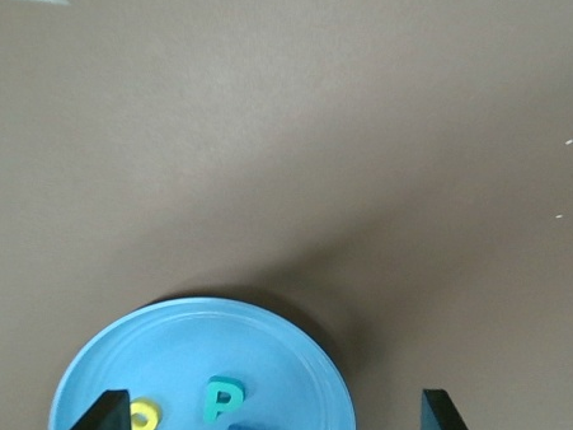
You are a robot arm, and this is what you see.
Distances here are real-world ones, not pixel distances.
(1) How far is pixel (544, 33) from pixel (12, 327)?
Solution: 39.8 cm
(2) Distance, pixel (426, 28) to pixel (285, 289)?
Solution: 19.1 cm
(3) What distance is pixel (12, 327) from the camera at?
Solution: 33.4 cm
